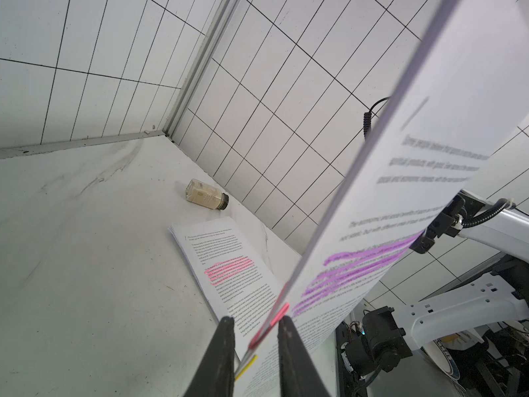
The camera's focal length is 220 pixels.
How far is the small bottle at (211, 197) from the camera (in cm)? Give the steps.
True span ≈ 11.5 cm
Edge pixels: (186, 188), (227, 204)
Span in pixels = √((227 - 186)² + (204 - 188)²) = 44 px
Distance from the camera = focal length · true span / span in pixels = 220 · 11.5 / 44 = 57.5 cm
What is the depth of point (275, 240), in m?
0.697
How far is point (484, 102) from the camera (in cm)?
7.5
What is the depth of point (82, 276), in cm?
30.7
